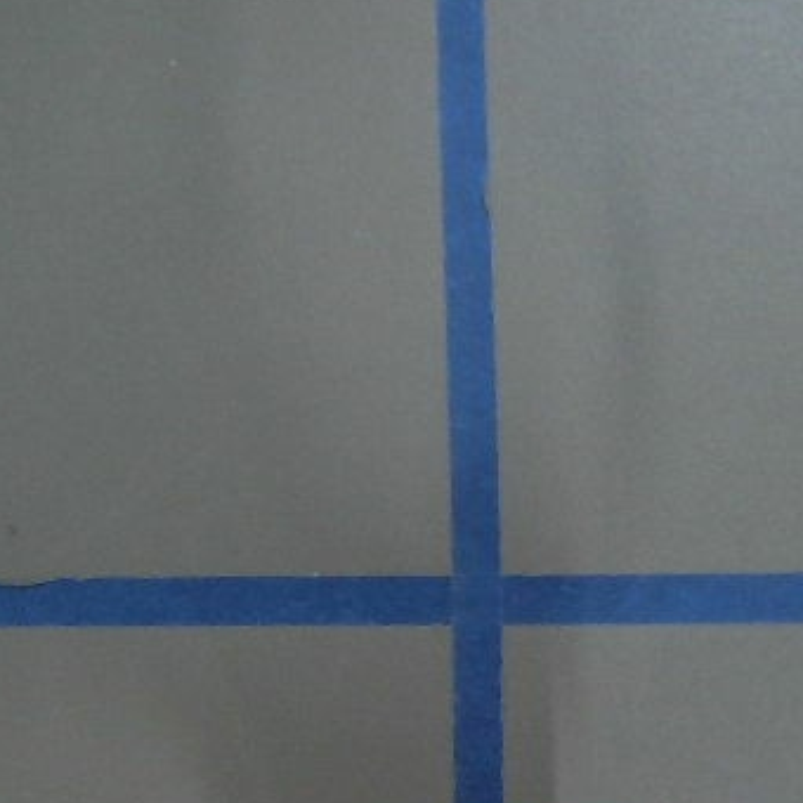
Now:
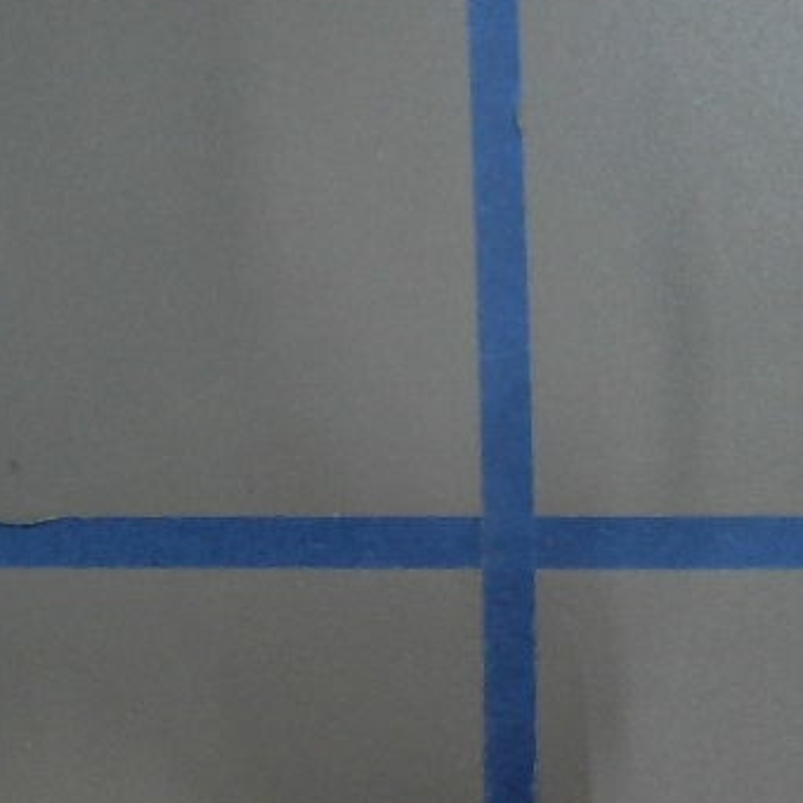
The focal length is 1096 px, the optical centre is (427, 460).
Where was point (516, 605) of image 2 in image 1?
[484, 659]
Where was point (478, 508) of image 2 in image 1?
[448, 568]
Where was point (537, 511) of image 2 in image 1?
[503, 570]
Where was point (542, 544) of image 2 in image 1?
[508, 601]
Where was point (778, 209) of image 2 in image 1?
[728, 283]
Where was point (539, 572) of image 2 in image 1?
[506, 628]
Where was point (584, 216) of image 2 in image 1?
[546, 291]
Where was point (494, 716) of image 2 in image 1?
[465, 764]
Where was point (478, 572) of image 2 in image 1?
[448, 629]
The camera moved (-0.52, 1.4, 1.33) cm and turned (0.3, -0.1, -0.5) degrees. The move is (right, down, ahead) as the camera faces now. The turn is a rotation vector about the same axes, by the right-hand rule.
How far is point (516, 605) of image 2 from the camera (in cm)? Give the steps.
Same point in image 1: (484, 659)
Lens distortion: small
Corrected for the turn = (484, 659) rotated by (-0.3, 0.1, 0.5) degrees = (484, 665)
Disparity in y = 665 - 605 = 60 px
Pixels from centre = 665 - 460 = 205 px
Depth = (focal length × move down - pixels from centre × move ahead) / disparity = (1096 × 1.4 - 205 × 1.33) / 60 = (1534.4 - 272.65) / 60 = 1261.75 / 60 = 21.0 cm
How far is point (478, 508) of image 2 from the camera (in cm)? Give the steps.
Same point in image 1: (448, 568)
Lens distortion: small
Corrected for the turn = (448, 568) rotated by (-0.3, 0.1, 0.5) degrees = (449, 574)
Disparity in y = 574 - 508 = 66 px
Pixels from centre = 574 - 460 = 114 px
Depth = (focal length × move down - pixels from centre × move ahead) / disparity = (1096 × 1.4 - 114 × 1.33) / 66 = (1534.4 - 151.62) / 66 = 1382.78 / 66 = 21.0 cm
